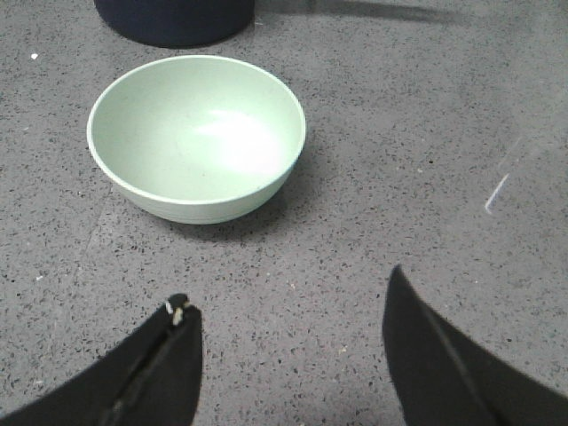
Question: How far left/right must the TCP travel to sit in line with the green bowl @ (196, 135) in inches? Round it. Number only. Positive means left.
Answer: 3

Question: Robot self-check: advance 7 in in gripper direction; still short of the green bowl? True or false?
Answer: true

